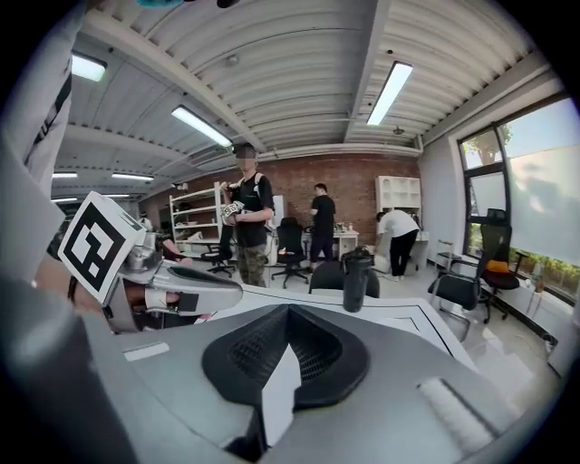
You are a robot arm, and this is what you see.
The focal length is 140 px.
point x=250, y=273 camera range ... 1.21 metres
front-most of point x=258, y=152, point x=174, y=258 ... Point x=174, y=258
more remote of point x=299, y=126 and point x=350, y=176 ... Point x=350, y=176
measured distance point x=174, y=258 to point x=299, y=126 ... 3.15 metres
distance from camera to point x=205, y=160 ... 2.77 metres
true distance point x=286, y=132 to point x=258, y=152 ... 0.85 metres
